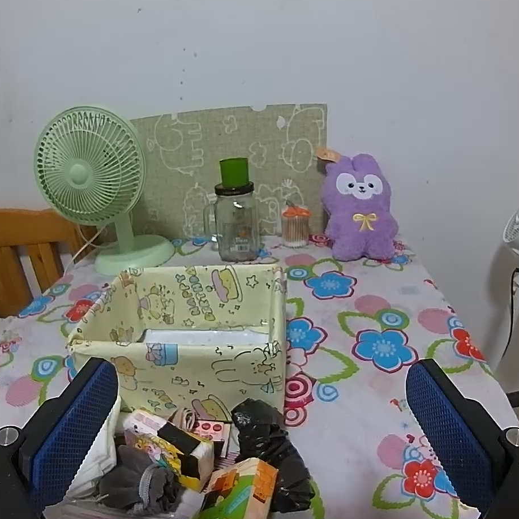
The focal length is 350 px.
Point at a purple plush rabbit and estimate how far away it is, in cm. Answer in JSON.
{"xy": [360, 209], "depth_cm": 61.2}
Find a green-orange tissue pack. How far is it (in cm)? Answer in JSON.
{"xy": [236, 509], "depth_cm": 18.6}
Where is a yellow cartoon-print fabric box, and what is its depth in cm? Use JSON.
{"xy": [202, 327], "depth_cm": 42.7}
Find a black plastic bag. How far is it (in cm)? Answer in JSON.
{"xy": [270, 446], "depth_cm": 25.1}
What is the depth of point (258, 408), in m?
0.26
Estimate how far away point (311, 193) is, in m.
0.73
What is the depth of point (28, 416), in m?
0.30
